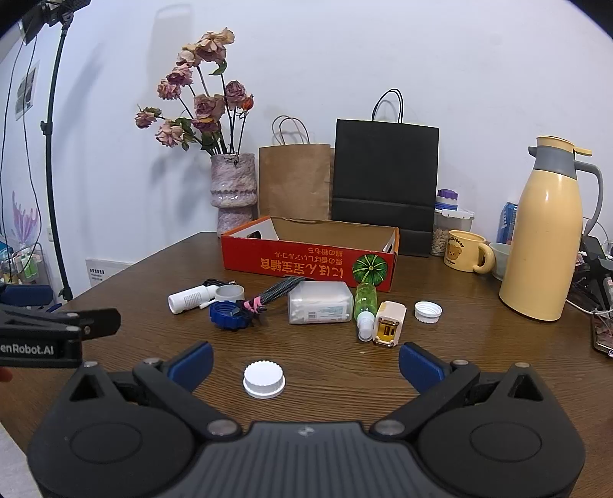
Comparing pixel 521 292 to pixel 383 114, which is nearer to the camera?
pixel 521 292

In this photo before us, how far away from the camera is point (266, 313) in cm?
40.4

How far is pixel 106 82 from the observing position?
2.498 ft

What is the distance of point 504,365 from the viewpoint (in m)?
0.284

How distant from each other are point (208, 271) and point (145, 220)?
2.041 feet

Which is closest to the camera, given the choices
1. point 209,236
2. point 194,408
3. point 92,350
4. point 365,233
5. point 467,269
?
point 194,408

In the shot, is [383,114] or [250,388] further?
[383,114]

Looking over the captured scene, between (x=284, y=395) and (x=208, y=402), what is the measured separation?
0.242ft

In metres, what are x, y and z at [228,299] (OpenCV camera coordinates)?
(-0.113, 0.033, 0.395)

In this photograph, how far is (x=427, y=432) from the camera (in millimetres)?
51

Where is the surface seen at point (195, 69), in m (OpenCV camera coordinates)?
(-0.377, -0.693, 0.715)

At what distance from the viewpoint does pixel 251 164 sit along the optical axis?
0.735 m

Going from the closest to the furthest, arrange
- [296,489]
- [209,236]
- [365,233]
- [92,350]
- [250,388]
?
[296,489] < [250,388] < [92,350] < [365,233] < [209,236]

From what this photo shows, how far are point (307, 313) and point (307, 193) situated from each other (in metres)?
0.457

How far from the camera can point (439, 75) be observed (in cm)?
59.5

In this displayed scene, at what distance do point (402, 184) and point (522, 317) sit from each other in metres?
0.411

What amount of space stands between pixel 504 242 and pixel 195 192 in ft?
3.257

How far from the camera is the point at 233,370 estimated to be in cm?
28.9

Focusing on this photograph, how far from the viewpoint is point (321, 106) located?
27.87 inches

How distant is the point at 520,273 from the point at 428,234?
0.296 meters

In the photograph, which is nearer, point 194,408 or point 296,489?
point 296,489

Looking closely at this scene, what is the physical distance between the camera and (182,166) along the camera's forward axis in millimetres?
858

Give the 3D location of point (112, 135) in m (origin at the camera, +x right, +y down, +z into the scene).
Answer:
(-0.796, -0.574, 0.852)
